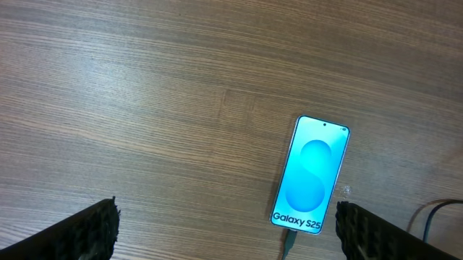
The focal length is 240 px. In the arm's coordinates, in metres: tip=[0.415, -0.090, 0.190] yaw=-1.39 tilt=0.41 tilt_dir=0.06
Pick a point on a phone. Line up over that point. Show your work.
Phone: at (320, 136)
Spot straight below the gripper: (222, 149)
Gap right in the image ≈ 0.124 m
Gap up in the image ≈ 0.018 m
Image right, in the arm's axes = (cos(yaw), sin(yaw)) = (cos(-1.39), sin(-1.39)) = (0.180, -0.984)
Image up, in the arm's axes = (-sin(yaw), cos(yaw)) = (0.984, 0.180)
Move = gap right × image right + gap up × image up = 0.124 × (0.180, -0.984) + 0.018 × (0.984, 0.180) = (0.040, -0.119) m
Target = tip + move = (0.415, -0.090) + (0.040, -0.119) = (0.455, -0.209) m
Distance to move = √(0.040² + (-0.119)²) = 0.126 m
Lined up before moving (within 0.02 m)? 0.126 ≥ 0.02, so no
